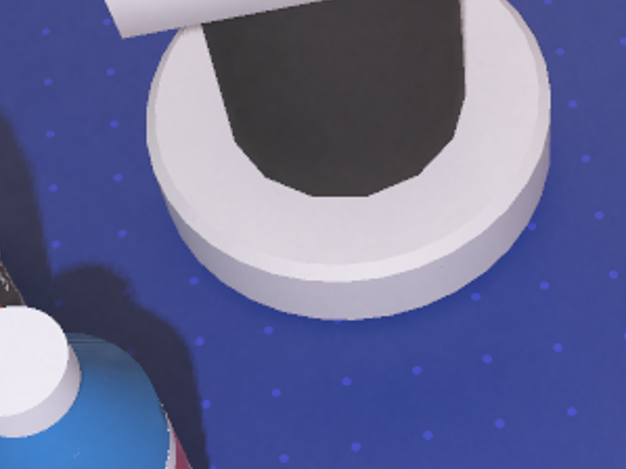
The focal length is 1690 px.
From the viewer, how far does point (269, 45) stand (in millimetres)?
490

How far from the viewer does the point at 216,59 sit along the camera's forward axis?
526 mm

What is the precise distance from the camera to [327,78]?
0.500 metres

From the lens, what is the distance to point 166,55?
0.597m

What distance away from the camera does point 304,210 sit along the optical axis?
55.7 centimetres
